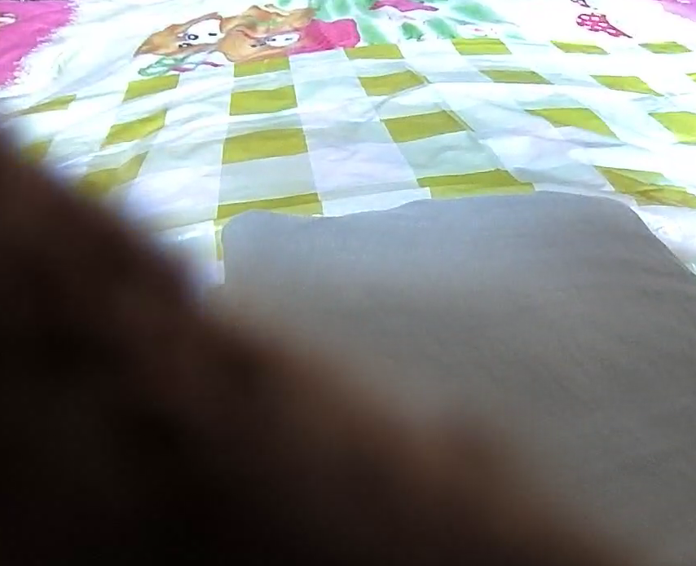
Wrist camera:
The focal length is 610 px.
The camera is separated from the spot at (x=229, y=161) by 39 centimeters.
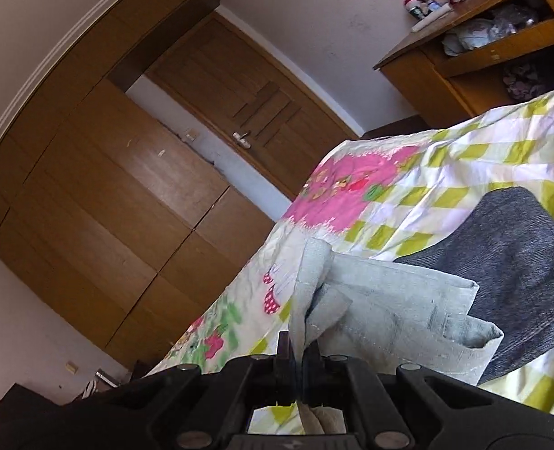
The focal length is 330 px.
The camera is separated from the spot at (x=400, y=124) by 251 centimeters.
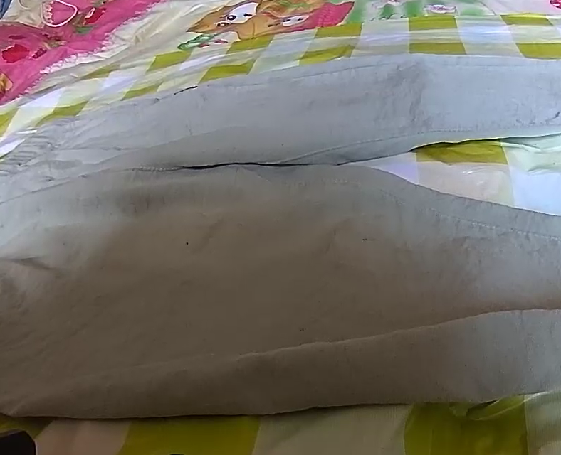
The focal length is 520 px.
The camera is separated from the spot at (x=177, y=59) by 70 centimeters.
